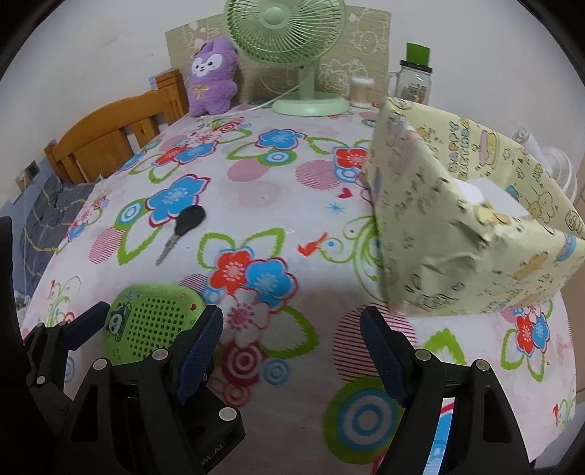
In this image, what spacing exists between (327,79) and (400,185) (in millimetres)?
522

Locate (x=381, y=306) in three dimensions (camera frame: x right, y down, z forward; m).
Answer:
(0.062, 0.038, 0.143)

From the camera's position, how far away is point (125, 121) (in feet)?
1.67

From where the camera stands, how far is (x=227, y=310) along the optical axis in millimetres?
148

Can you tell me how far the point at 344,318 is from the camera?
0.460 ft

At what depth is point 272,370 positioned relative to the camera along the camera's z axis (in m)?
0.12

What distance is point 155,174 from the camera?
0.28 metres

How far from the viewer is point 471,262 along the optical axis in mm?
69

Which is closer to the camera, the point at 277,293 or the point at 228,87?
the point at 277,293

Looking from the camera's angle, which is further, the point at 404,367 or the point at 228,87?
the point at 228,87

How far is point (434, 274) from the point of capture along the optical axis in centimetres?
8.8

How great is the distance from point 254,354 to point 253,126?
37.5cm

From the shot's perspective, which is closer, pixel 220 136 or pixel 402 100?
pixel 402 100

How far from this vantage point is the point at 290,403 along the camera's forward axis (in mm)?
108

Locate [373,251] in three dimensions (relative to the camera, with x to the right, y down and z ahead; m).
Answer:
(0.066, 0.001, 0.173)

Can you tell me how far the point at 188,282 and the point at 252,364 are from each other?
0.270 feet

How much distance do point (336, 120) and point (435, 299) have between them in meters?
0.38
